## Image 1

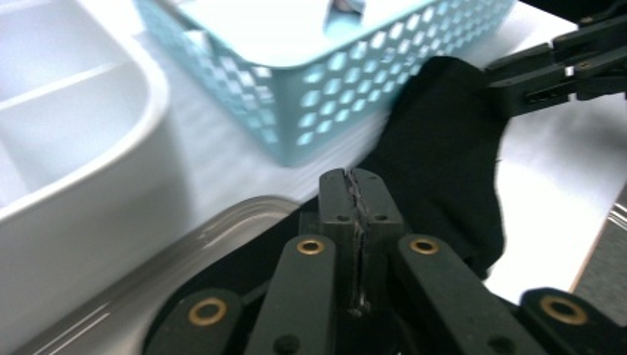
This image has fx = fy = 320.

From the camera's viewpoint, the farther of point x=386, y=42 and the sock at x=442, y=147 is the sock at x=442, y=147.
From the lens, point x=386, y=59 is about 18.4cm away.
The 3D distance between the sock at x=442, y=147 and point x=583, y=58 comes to 10.0cm.
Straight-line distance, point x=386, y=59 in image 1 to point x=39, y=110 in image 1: 17.5cm.
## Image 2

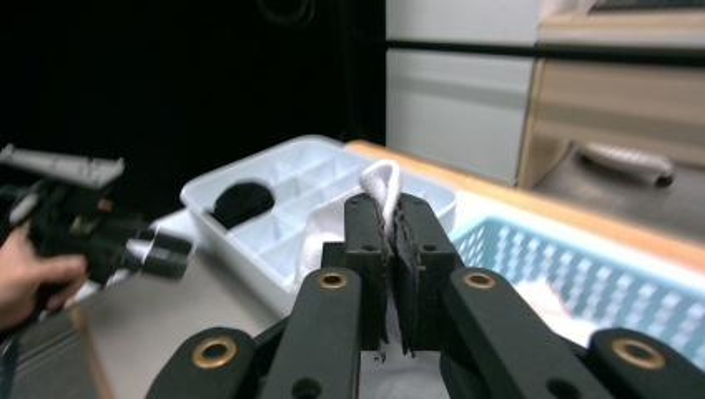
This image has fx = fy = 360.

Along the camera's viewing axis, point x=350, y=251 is 7.9cm out.
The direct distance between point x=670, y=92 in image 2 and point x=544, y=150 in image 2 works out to 54.3cm.
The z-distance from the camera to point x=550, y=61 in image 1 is 20.2cm.
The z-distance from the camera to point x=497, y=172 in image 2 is 161.6cm.
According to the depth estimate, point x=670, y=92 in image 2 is 112.1cm from the camera.
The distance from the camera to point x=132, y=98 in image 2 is 118.5cm.
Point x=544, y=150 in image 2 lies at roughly 164.0cm from the camera.
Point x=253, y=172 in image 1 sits 19.1cm from the camera.
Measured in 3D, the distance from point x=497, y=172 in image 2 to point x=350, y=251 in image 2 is 167.9cm.
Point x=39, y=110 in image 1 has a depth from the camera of 14.3cm.
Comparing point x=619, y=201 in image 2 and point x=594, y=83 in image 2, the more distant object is point x=619, y=201 in image 2.
